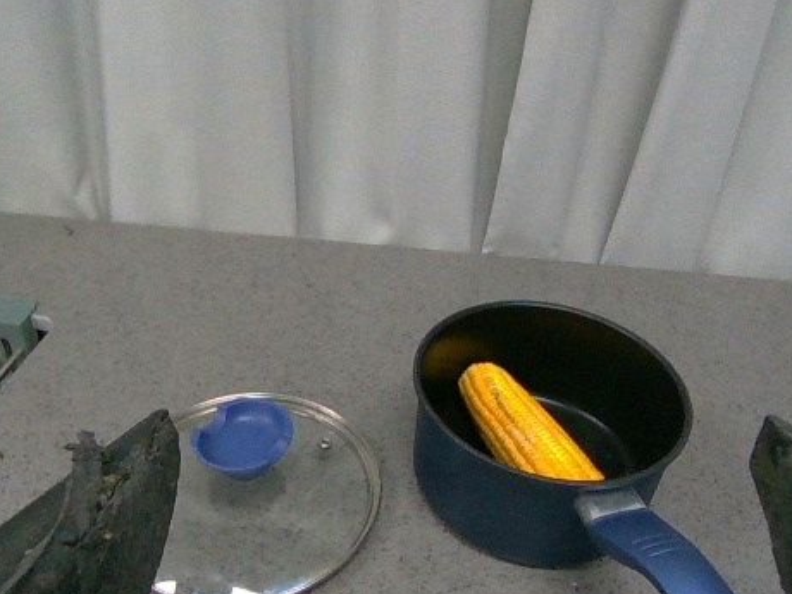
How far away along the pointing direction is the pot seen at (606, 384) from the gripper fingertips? 32.2 cm
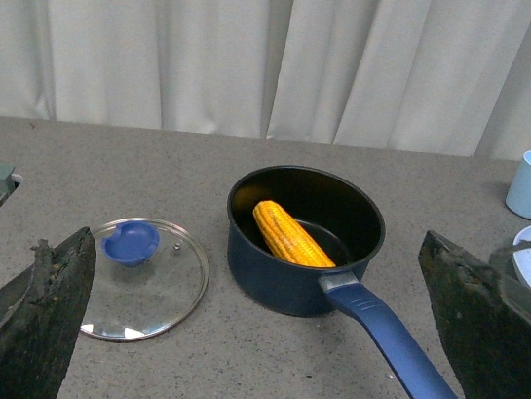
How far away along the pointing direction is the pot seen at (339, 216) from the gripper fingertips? 31.7 cm
